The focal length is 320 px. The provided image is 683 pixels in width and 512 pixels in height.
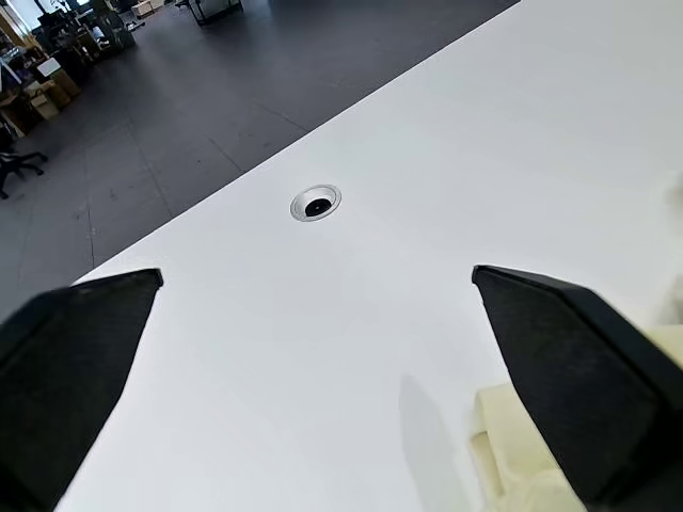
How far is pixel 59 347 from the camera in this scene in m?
0.062

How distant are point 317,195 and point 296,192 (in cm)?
3.4

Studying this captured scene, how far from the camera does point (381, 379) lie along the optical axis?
225 mm

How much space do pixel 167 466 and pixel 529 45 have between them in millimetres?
686

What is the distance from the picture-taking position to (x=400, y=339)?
9.47 inches

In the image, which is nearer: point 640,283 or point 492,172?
point 640,283

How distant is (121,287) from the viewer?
0.273 ft

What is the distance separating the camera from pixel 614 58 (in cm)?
40.3

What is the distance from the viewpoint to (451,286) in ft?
0.845

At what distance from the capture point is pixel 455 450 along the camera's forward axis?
0.184 m

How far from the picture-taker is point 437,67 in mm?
533

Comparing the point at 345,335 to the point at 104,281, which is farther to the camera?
the point at 345,335

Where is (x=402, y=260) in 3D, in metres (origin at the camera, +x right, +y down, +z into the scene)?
(0.055, -0.008, 0.292)

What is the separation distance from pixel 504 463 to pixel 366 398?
0.086m

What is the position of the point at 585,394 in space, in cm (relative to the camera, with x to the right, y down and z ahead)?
(4.4, 2.2, 5.8)

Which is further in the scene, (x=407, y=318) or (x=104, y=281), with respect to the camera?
(x=407, y=318)

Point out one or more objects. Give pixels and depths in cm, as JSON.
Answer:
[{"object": "T-shirt", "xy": [511, 447], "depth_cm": 17.7}]

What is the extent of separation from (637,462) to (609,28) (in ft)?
2.151
